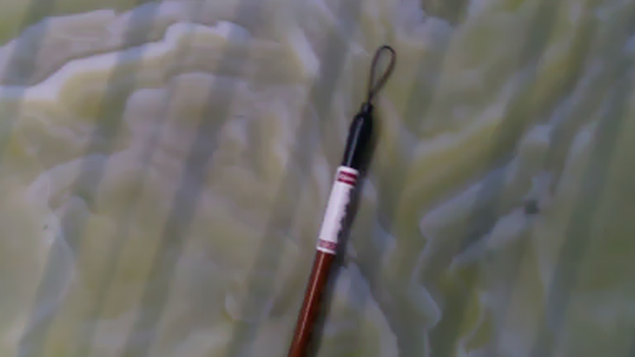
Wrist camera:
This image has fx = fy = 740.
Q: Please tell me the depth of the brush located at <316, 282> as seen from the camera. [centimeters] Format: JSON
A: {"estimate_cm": 29.9}
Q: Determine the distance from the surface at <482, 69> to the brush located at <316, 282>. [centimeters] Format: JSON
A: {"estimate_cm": 11.2}
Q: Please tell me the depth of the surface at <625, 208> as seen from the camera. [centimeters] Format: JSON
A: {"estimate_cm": 31.8}
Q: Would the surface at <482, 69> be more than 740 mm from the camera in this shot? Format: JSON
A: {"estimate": false}
